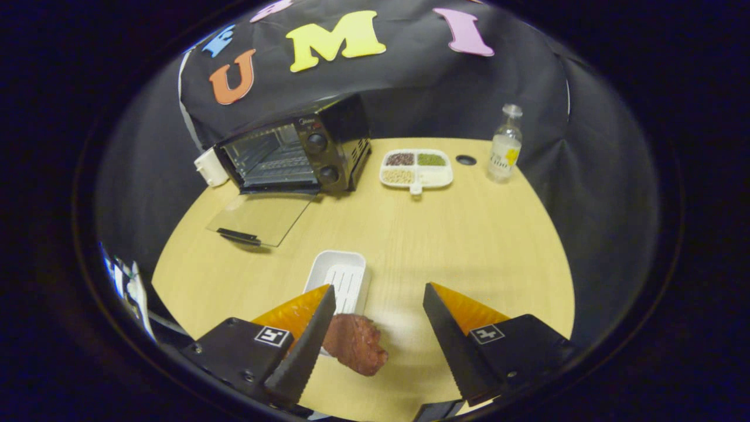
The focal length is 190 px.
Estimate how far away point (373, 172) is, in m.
0.436
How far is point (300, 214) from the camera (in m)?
0.367
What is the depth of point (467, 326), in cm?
7.3
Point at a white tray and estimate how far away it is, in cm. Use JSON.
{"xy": [433, 176], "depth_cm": 37.8}
